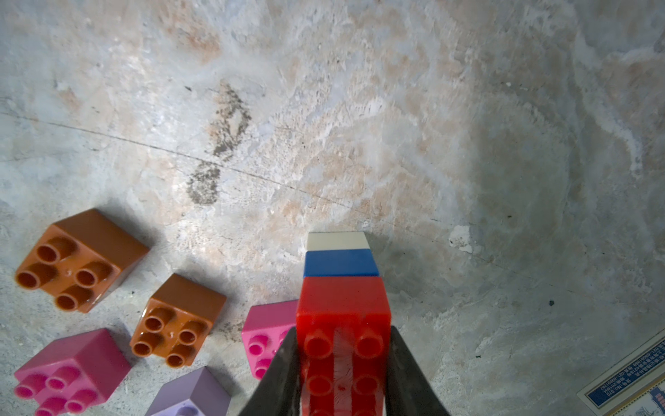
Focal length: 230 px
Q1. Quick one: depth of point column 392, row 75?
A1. It's roughly 0.109 metres from the lens.

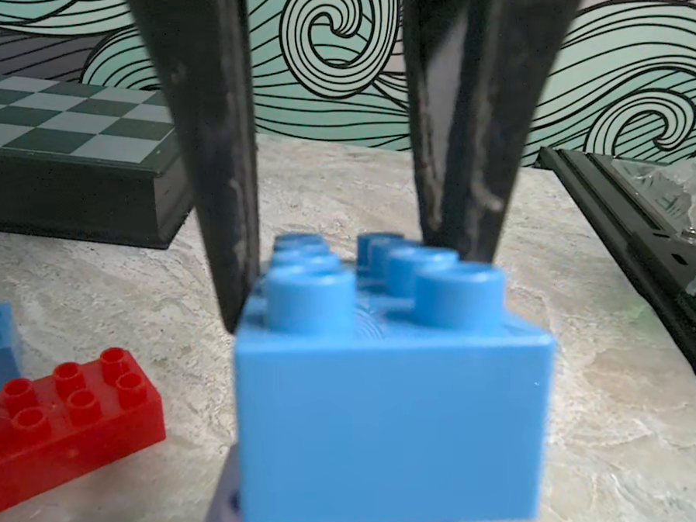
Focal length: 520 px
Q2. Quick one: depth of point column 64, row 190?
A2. It's roughly 0.294 metres from the lens.

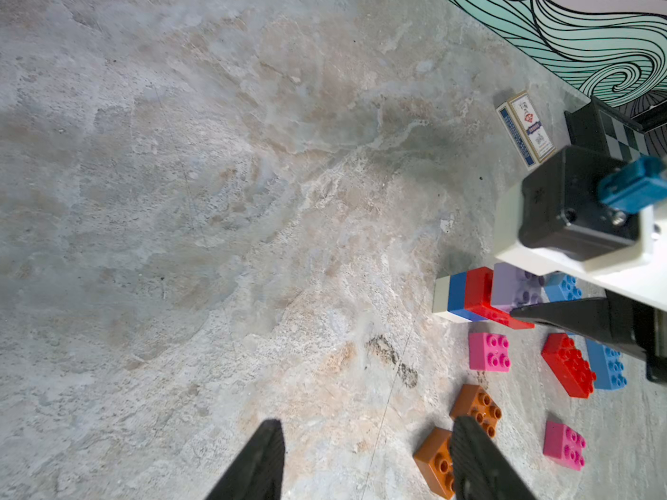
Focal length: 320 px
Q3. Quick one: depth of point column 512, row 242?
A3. It's roughly 0.140 metres from the lens.

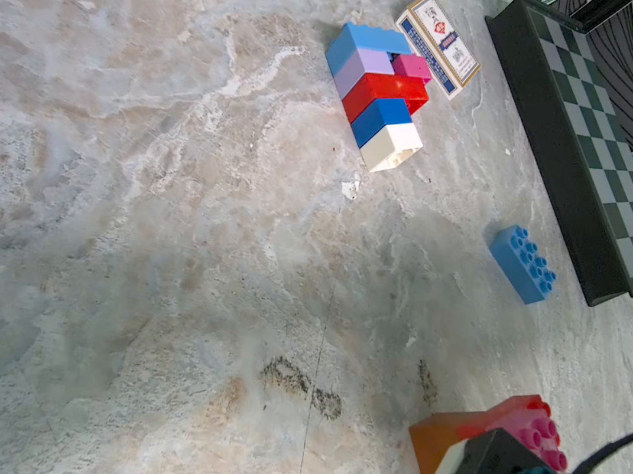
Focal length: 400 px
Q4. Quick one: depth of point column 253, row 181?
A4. It's roughly 0.257 metres from the lens.

